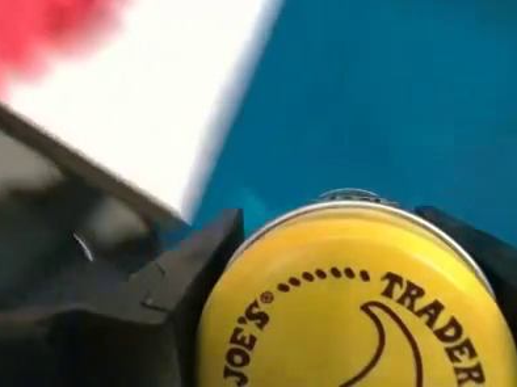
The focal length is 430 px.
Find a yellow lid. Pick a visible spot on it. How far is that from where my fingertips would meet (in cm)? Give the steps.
Where the fingertips would meet: at (335, 225), depth ≈ 10.9 cm
Yellow lid: at (352, 303), depth ≈ 6.2 cm
Ahead = object depth - fingertip depth = 6.2 - 10.9 = -4.7 cm
Right of the fingertips ≈ -0.2 cm
Down from the fingertips ≈ 0.3 cm
Straight-line distance = sqrt(ahead^2 + right^2 + down^2) = sqrt((-4.7)^2 + (-0.2)^2 + 0.3^2) = 4.7 cm
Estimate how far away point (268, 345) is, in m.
0.063
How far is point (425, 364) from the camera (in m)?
0.061
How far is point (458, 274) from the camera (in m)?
0.062
